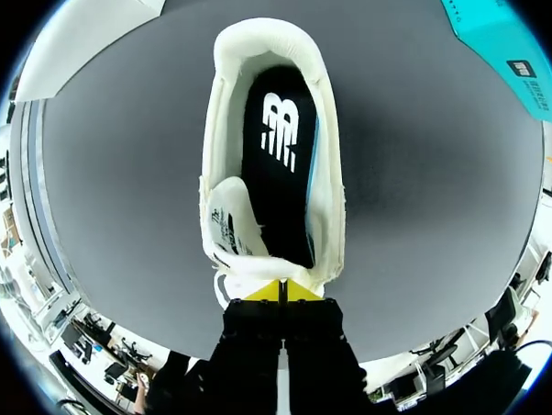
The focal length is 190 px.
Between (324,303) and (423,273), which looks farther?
(423,273)

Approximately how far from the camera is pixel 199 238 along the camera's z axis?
217 millimetres

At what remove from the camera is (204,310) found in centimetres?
26.8

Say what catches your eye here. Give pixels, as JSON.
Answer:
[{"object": "tongue", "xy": [229, 224]}]

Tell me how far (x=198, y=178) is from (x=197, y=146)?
34mm

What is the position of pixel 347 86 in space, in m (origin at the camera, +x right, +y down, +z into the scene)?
(0.068, -0.117, 0.150)

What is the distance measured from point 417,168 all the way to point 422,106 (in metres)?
0.074

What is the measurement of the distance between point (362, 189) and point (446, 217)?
0.146 m

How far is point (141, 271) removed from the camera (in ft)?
0.829

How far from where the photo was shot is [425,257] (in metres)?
0.211

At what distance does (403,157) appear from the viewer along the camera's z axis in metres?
0.169

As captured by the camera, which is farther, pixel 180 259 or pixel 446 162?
pixel 180 259

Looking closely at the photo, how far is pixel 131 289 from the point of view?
10.99 inches

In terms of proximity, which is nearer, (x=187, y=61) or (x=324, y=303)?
(x=324, y=303)

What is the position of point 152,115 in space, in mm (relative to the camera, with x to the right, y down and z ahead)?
(-142, -105, 169)

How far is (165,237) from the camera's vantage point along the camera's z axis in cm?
22.2

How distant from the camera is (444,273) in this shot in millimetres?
222

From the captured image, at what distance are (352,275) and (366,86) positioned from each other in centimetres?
22.2
